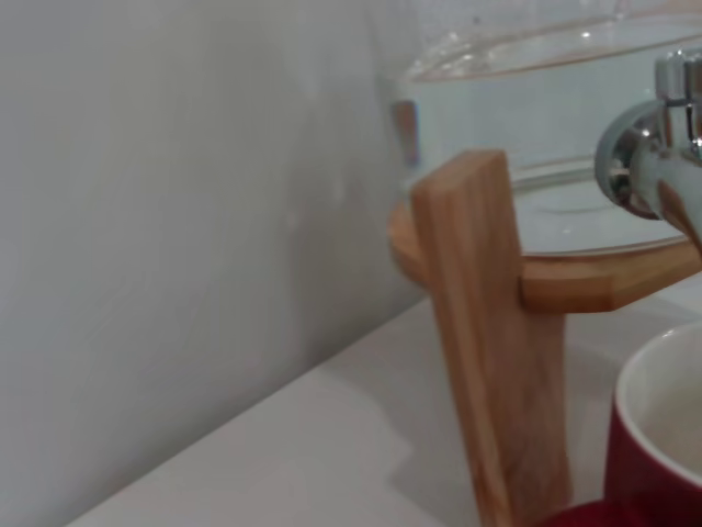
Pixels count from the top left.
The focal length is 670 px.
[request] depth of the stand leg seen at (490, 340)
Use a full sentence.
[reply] Looking through the camera, the stand leg seen at (490, 340) is about 0.204 meters away.
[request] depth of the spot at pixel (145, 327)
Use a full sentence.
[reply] Looking through the camera, the spot at pixel (145, 327) is about 0.338 meters away.
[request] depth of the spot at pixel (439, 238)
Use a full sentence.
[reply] Looking through the camera, the spot at pixel (439, 238) is about 0.187 meters away.
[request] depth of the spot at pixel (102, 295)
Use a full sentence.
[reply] Looking through the camera, the spot at pixel (102, 295) is about 0.321 meters away.
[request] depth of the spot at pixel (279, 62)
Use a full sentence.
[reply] Looking through the camera, the spot at pixel (279, 62) is about 0.359 meters away.
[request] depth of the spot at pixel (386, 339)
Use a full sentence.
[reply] Looking through the camera, the spot at pixel (386, 339) is about 0.400 meters away.
